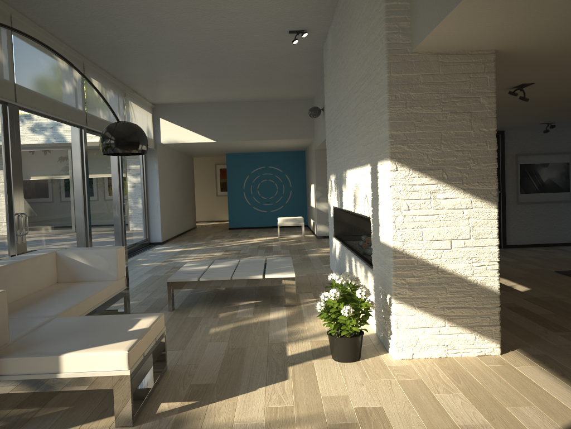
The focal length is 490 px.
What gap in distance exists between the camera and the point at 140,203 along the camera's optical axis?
34.1 feet

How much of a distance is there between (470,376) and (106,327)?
6.96ft

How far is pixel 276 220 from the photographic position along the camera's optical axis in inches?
563

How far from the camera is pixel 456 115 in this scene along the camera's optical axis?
123 inches

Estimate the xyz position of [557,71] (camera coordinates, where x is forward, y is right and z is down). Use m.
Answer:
(3.81, 2.10, -1.05)

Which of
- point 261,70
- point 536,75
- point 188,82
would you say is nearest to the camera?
point 536,75

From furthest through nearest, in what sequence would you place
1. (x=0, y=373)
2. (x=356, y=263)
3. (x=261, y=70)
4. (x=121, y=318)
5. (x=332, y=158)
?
(x=261, y=70)
(x=332, y=158)
(x=356, y=263)
(x=121, y=318)
(x=0, y=373)

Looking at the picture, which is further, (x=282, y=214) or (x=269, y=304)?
(x=282, y=214)

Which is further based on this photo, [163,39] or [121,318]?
[163,39]

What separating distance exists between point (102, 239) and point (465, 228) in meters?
6.17

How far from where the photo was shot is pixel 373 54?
3.47 metres

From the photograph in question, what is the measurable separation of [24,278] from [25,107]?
2.25m

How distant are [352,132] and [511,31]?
1.91 meters

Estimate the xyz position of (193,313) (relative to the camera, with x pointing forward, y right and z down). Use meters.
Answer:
(4.61, -0.86, 0.98)

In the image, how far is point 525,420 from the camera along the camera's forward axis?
2318mm

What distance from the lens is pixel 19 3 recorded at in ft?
16.0

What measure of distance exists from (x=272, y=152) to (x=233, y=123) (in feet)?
11.7

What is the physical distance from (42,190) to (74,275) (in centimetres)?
179

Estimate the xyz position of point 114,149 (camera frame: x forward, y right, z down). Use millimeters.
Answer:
(2870, -992, -337)

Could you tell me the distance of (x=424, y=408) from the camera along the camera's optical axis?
248 cm

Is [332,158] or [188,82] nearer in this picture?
[332,158]

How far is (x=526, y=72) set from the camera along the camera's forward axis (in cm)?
383

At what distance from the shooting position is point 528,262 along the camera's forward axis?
6734 millimetres
